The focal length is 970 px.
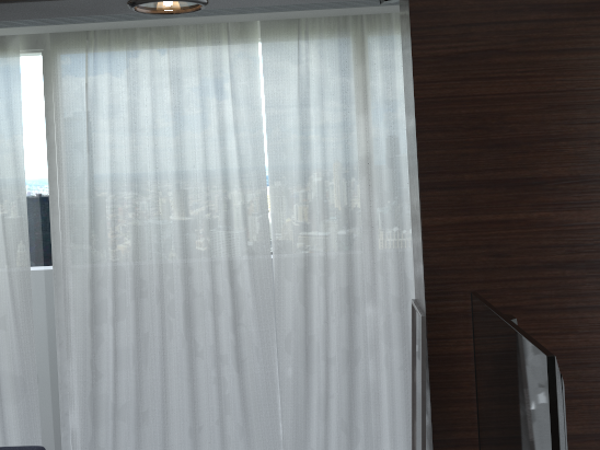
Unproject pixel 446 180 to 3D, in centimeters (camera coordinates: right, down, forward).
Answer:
(51, -16, 336)

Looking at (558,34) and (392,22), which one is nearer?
(558,34)

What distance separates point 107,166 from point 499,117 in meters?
2.49

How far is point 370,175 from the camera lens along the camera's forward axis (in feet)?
16.5

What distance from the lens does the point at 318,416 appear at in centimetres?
514

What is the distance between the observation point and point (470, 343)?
338 cm

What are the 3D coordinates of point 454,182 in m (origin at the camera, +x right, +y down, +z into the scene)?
(0.54, -0.15, 3.36)

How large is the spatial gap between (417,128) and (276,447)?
2.38m

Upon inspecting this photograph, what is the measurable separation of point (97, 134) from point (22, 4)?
4.55 m

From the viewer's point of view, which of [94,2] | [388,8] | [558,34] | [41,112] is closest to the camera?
[94,2]

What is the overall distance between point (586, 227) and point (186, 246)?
2342mm

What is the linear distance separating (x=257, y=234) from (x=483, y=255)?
76.2 inches

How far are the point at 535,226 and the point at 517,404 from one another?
102cm

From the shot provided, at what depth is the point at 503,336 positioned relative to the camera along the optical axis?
8.66 ft

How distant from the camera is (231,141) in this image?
5.10 m

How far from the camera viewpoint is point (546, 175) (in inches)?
132

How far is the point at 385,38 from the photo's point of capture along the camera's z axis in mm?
4989

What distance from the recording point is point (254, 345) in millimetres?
5136

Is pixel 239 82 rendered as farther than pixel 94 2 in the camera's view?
Yes

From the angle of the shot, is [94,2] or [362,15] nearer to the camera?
[94,2]

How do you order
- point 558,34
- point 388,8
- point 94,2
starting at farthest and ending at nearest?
point 388,8, point 558,34, point 94,2

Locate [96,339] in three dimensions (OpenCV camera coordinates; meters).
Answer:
(-1.06, 0.60, 5.11)

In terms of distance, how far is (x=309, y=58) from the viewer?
502 centimetres
